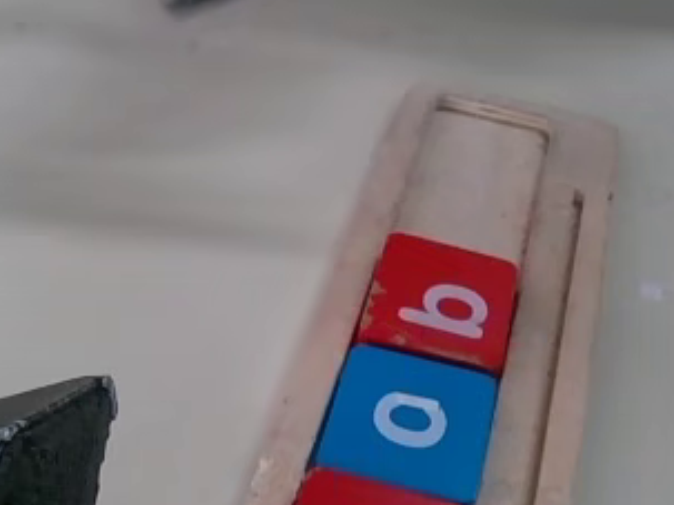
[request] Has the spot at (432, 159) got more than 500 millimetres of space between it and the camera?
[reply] no
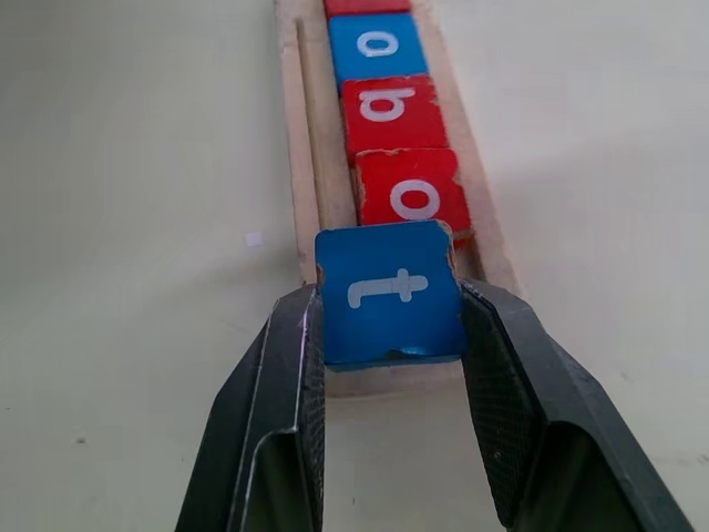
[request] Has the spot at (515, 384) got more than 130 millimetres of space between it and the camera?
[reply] no
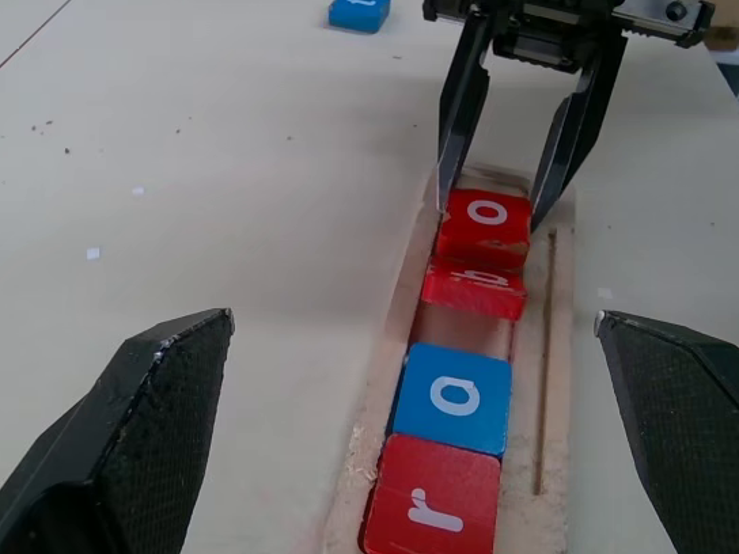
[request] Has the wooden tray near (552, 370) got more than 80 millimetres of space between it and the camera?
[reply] yes
